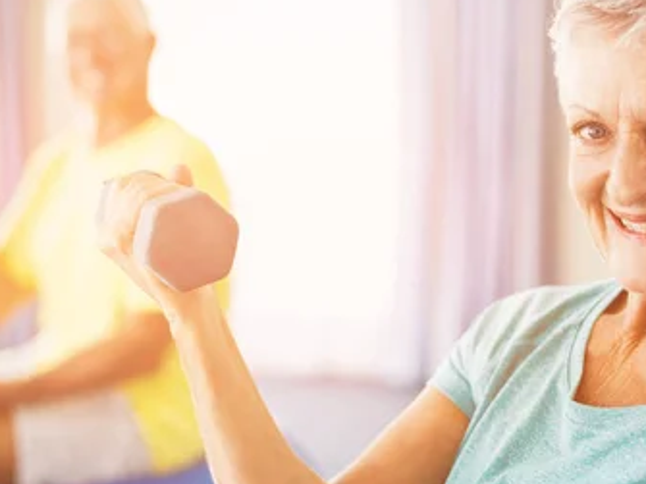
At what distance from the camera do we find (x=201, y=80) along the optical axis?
216 cm

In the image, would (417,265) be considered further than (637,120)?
Yes

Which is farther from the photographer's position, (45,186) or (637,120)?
(45,186)

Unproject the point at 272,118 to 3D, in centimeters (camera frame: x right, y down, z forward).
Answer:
(-10, -25, 210)

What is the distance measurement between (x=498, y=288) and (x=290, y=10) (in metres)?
0.79

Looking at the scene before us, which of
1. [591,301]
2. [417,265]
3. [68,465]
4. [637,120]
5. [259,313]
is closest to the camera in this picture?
[637,120]

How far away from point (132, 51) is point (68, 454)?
55 cm

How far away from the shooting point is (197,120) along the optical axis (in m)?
2.14

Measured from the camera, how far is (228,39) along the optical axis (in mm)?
2092

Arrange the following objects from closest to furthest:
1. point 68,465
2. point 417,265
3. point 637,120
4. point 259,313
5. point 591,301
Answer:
point 637,120
point 591,301
point 68,465
point 417,265
point 259,313

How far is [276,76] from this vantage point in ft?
6.90

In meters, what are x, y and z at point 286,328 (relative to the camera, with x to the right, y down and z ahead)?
(-0.07, 0.16, 1.89)

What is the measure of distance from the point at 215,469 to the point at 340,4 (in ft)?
4.15

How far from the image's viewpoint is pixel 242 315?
2068 mm

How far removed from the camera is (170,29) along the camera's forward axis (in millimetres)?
2069

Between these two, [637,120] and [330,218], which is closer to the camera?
[637,120]

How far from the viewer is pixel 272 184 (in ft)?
7.09

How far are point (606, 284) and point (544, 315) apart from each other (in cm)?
7

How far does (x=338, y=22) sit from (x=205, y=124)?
1.25 ft

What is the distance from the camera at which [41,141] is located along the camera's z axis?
1.76m

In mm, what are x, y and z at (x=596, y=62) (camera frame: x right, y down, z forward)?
(205, -134, 769)

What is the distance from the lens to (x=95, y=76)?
4.58 ft

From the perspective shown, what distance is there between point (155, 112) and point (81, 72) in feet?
0.36
